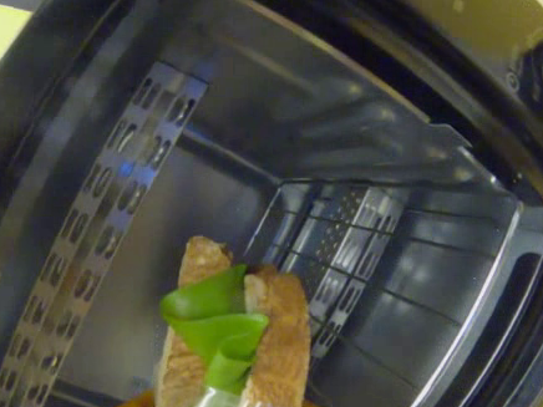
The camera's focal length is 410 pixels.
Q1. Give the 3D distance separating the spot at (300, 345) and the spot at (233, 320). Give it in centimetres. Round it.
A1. 2 centimetres

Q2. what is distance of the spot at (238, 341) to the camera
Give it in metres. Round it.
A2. 0.10 metres

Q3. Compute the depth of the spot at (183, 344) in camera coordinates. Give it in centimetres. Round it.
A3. 10 centimetres

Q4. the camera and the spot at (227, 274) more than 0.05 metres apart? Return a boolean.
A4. true

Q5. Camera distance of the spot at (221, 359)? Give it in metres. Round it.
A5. 0.09 metres

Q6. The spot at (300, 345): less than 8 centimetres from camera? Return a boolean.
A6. false

